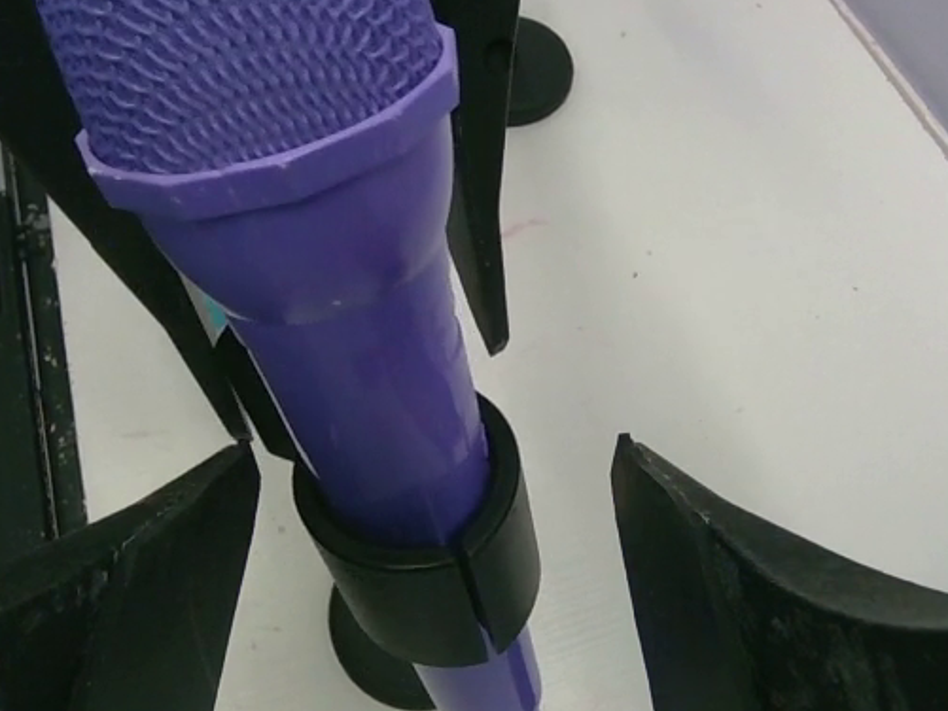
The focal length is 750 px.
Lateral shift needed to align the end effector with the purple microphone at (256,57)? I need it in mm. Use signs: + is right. -19
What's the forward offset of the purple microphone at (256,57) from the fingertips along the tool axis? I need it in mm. 6
